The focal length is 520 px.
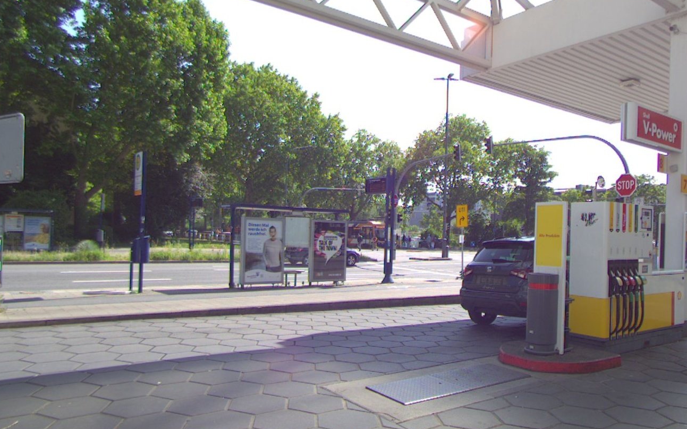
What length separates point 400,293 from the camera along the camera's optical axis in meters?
11.9

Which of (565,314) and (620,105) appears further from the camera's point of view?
(620,105)

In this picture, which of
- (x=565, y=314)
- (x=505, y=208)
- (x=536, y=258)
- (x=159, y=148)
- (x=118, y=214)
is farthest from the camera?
(x=505, y=208)

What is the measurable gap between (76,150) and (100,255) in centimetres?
1673

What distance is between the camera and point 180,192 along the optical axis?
43082 millimetres

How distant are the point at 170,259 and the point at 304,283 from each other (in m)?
11.3

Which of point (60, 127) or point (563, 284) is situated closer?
point (563, 284)

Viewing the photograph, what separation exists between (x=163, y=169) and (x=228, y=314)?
3523 centimetres

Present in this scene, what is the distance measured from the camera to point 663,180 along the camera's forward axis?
821 cm

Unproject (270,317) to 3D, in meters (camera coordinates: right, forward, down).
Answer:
(-1.22, 8.82, 1.66)

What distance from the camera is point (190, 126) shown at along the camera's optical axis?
3975cm

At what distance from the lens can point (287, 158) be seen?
184 feet

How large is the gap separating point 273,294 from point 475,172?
62.2m

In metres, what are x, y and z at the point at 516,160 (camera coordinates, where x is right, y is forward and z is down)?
(23.46, 69.95, -6.98)

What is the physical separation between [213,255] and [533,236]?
71.4 feet

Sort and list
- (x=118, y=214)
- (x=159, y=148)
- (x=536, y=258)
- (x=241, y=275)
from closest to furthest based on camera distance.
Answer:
(x=536, y=258)
(x=241, y=275)
(x=159, y=148)
(x=118, y=214)

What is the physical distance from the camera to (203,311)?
9.25 m

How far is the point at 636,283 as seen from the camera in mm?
6941

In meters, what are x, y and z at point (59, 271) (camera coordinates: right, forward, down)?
(-9.75, 18.47, 1.89)

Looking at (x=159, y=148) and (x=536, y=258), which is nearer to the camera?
(x=536, y=258)

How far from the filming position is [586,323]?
21.6ft

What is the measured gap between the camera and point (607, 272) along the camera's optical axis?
21.4 ft

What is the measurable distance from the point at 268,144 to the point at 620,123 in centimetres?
5143
